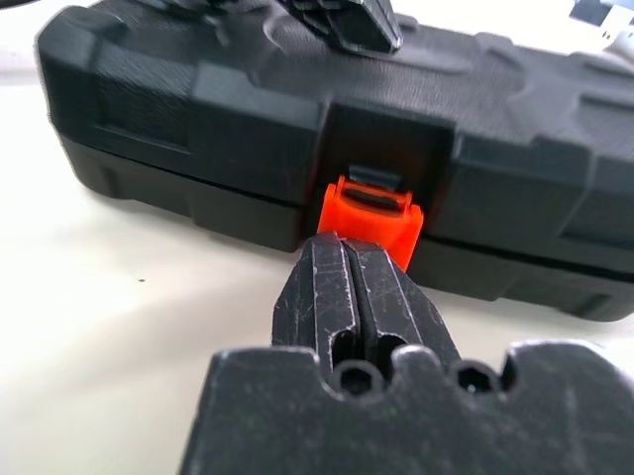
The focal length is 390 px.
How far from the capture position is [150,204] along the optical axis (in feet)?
0.48

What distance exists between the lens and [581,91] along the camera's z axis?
0.440ft

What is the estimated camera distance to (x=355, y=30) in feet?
0.45

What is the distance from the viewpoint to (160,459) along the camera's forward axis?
8.8 cm

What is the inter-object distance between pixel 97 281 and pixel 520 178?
126 mm

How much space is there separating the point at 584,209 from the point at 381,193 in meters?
0.06

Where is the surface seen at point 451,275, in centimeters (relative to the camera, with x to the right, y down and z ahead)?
(4.6, 1.4, 13.1)

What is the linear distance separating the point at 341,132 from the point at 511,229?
58 millimetres

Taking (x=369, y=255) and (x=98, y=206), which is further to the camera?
(x=98, y=206)

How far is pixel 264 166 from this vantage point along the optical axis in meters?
0.12

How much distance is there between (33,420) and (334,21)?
147 mm

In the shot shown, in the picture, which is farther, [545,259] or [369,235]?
[545,259]

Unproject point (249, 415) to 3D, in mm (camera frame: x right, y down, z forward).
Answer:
(-7, 20, 42)

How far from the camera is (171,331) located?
11.2 cm

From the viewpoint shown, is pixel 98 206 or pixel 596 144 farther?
pixel 98 206

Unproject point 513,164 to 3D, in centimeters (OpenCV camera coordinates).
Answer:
(5.3, -1.9, 10.3)

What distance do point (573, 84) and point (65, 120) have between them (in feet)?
0.57

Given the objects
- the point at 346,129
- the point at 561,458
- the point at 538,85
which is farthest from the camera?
the point at 538,85

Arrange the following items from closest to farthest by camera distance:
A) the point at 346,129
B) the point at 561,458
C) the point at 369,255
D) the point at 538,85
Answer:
the point at 561,458, the point at 369,255, the point at 346,129, the point at 538,85

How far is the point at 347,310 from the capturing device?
6.4 centimetres

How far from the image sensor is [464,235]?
0.388 ft

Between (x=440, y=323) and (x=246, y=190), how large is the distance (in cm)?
7.7

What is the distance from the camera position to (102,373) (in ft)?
0.33
